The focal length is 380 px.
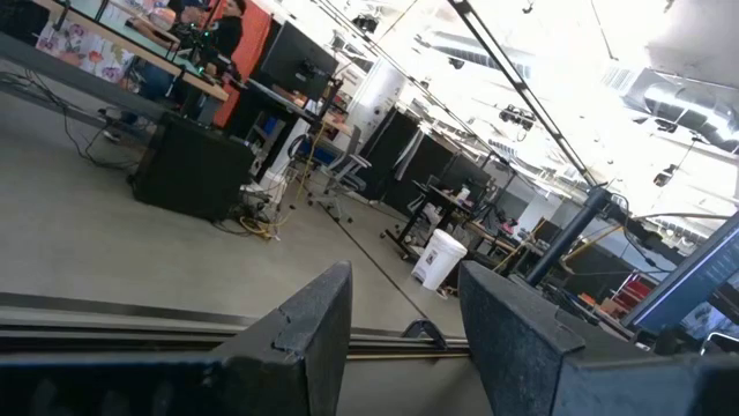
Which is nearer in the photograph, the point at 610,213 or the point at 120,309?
the point at 610,213

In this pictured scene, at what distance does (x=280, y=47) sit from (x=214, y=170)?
1134mm

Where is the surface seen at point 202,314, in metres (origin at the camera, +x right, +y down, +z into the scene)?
(-0.828, 0.505, 1.812)

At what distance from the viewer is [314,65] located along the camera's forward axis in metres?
3.219

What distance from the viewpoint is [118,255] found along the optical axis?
1.850 metres

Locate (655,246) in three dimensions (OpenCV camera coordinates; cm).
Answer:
(93.3, 11.7, 122.2)

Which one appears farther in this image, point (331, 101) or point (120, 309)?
point (331, 101)

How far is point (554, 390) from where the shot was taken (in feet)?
0.198

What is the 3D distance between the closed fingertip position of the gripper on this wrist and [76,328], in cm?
35.8

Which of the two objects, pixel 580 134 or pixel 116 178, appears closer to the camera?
pixel 116 178

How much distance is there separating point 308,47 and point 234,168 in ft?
4.053

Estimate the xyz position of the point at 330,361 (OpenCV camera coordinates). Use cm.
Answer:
(-0.8, 3.0, 7.5)

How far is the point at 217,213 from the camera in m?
2.723

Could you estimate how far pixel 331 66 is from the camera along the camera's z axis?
3.330 meters

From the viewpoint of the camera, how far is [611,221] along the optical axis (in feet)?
4.234

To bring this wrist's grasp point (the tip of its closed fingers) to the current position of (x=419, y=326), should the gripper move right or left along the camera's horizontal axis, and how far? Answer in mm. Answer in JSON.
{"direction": "right", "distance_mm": 83}

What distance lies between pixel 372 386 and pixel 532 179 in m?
5.761

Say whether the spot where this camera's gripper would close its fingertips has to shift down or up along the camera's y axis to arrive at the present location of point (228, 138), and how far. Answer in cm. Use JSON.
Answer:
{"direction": "up", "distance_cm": 52.1}

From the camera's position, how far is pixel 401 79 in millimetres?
5683

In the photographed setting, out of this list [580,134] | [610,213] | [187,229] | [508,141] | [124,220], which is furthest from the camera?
[508,141]

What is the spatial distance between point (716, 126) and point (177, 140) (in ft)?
15.791

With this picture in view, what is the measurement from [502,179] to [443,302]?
2676 millimetres

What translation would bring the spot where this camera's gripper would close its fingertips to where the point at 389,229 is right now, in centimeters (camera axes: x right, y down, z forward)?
(24.0, 24.8, 542.6)

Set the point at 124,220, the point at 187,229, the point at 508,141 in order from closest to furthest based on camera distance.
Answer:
1. the point at 124,220
2. the point at 187,229
3. the point at 508,141

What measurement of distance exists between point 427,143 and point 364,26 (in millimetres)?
1900

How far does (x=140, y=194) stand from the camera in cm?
239.3

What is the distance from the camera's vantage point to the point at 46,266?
1545mm
